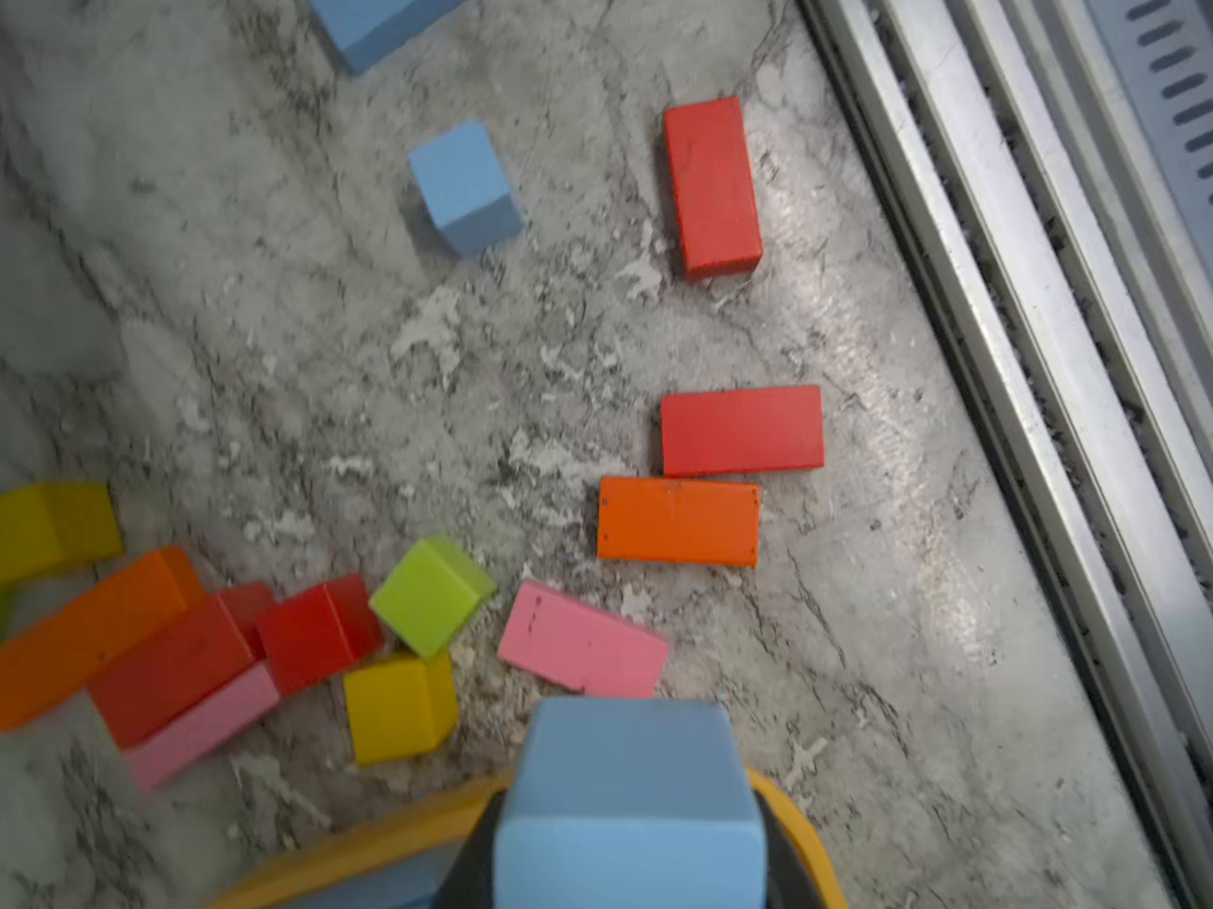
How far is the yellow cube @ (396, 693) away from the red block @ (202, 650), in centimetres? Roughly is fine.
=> 7
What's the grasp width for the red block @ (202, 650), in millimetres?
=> 27
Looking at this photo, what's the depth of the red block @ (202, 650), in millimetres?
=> 221
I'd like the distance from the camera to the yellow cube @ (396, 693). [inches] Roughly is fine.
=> 9
